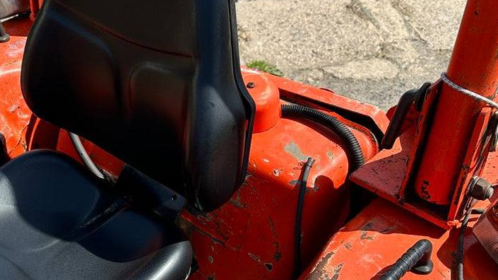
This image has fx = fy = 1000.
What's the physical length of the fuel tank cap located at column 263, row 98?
My estimate is 0.3 ft.
